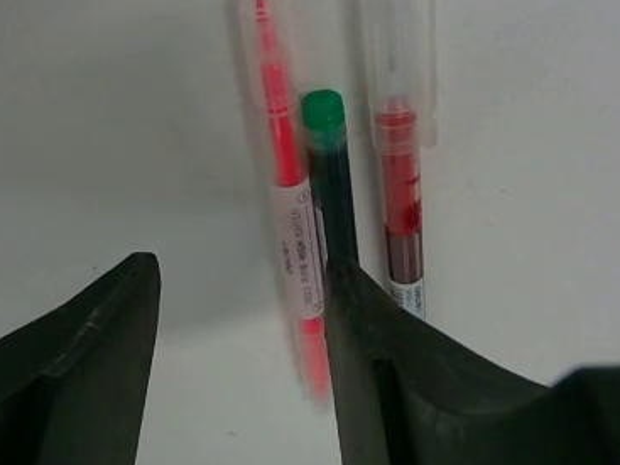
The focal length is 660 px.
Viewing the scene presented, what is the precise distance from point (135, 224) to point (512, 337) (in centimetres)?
12.0

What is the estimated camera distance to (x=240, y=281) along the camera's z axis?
0.191m

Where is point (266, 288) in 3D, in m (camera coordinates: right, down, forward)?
(-0.013, 0.016, 0.194)

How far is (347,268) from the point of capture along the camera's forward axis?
13.3cm

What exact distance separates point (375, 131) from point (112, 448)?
3.42 inches

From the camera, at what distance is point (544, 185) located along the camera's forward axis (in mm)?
170

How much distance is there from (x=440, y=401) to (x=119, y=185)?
0.121 meters

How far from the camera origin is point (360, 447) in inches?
3.71

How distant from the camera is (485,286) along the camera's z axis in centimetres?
19.5

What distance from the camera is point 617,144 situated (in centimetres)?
16.2

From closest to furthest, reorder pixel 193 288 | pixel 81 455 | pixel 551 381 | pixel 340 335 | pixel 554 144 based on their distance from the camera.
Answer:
1. pixel 81 455
2. pixel 340 335
3. pixel 554 144
4. pixel 193 288
5. pixel 551 381

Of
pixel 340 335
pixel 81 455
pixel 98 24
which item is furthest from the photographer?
pixel 98 24

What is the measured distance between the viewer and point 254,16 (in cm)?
13.6

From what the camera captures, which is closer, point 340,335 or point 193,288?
point 340,335

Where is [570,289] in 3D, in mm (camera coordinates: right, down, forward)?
(75, 16, 196)

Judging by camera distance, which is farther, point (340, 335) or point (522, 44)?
point (522, 44)

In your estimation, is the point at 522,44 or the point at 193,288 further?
the point at 193,288

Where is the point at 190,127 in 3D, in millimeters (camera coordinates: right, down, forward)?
(-29, -25, 155)

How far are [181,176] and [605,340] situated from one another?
141 mm

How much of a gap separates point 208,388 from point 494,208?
0.375 feet

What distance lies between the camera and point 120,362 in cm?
10.9

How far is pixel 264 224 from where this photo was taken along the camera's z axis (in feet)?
0.580

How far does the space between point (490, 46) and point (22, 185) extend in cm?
11.9
